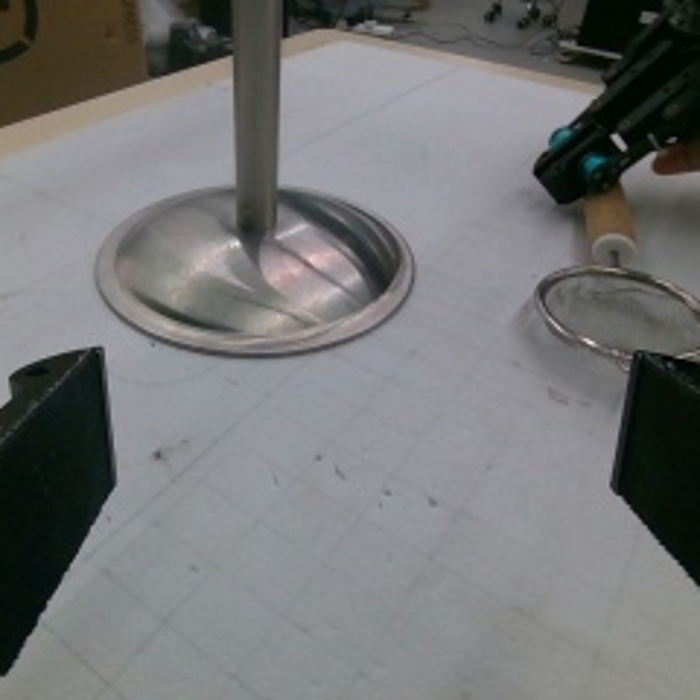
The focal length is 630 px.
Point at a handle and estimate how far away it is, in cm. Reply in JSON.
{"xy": [608, 208], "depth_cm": 32.1}
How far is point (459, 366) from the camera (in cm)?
24.8
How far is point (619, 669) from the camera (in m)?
0.155
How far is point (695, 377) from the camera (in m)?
0.086
